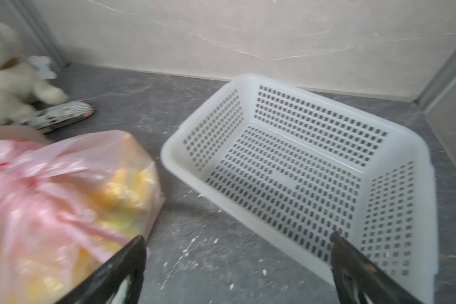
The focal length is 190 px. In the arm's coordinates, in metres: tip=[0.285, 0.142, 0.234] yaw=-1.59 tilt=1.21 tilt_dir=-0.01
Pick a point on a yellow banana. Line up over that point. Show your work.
Yellow banana: pixel (121, 192)
Going straight down, the gripper lands at: (242, 293)
Offset right in the image ≈ -0.170 m
Offset up in the image ≈ 0.094 m
Image right, in the arm's axes = (cos(yaw), sin(yaw)) = (cos(-1.59), sin(-1.59)) = (-0.019, -1.000)
Image up, in the arm's axes = (-sin(yaw), cos(yaw)) = (1.000, -0.019)
Move = offset right × image right + offset up × image up = -0.170 × (-0.019, -1.000) + 0.094 × (1.000, -0.019) = (0.097, 0.168) m
New position = tip + move = (0.285, 0.142) + (0.097, 0.168) = (0.382, 0.310) m
Distance to move = √(0.097² + 0.168²) = 0.194 m
Lined up to begin with (within 0.02 m)? 0.194 ≥ 0.02, so no
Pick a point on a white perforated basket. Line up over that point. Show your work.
White perforated basket: pixel (302, 159)
Going straight down, the gripper lands at: (242, 293)
Offset right in the image ≈ 0.122 m
Offset up in the image ≈ 0.208 m
Image right, in the arm's axes = (cos(yaw), sin(yaw)) = (cos(-1.59), sin(-1.59)) = (-0.019, -1.000)
Image up, in the arm's axes = (-sin(yaw), cos(yaw)) = (1.000, -0.019)
Move = offset right × image right + offset up × image up = 0.122 × (-0.019, -1.000) + 0.208 × (1.000, -0.019) = (0.206, -0.126) m
New position = tip + move = (0.285, 0.142) + (0.206, -0.126) = (0.491, 0.016) m
Distance to move = √(0.206² + (-0.126)²) = 0.241 m
Lined up to begin with (within 0.02 m)? 0.241 ≥ 0.02, so no
